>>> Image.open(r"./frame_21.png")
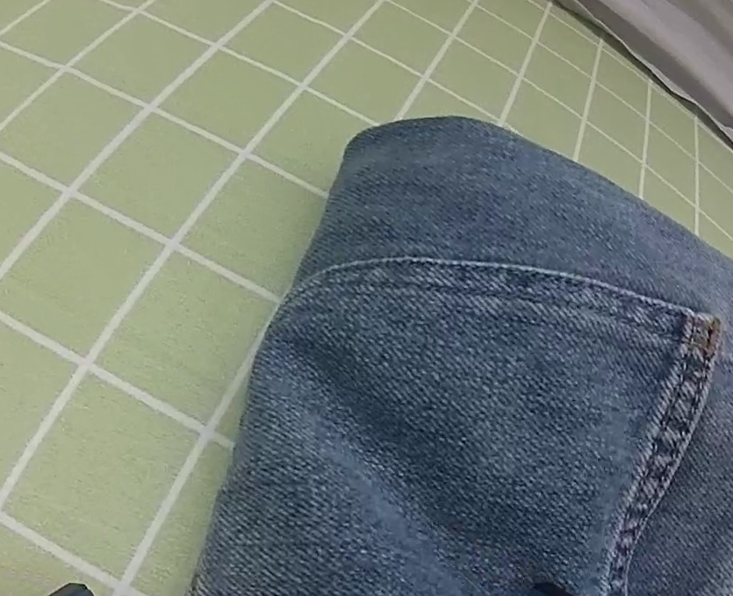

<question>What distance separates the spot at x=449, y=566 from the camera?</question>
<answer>12.6cm</answer>
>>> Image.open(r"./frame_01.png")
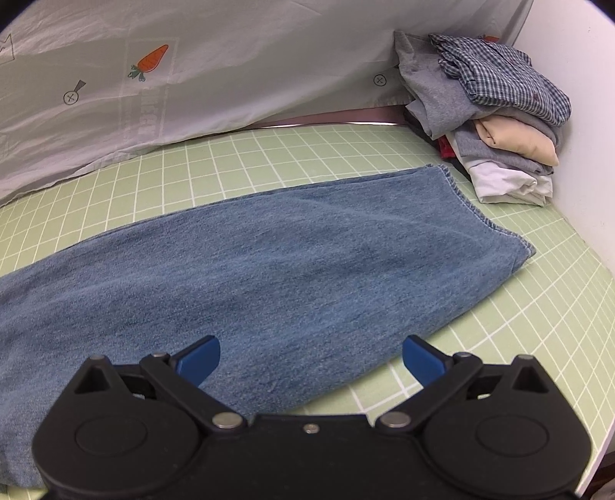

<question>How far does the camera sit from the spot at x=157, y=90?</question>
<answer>32.5cm</answer>
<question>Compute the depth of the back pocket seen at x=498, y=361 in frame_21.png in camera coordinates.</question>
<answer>14.0cm</answer>
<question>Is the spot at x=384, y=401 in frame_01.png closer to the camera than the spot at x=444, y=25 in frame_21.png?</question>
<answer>Yes</answer>
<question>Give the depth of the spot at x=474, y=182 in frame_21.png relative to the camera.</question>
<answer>16.3cm</answer>
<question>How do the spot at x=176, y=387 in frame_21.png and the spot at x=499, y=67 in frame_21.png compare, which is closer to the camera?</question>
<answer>The spot at x=176, y=387 in frame_21.png</answer>
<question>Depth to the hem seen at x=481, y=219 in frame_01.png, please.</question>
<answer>34.7cm</answer>
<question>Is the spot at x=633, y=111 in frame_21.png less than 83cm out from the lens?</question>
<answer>Yes</answer>
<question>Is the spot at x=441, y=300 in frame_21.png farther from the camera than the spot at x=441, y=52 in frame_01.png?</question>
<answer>No</answer>
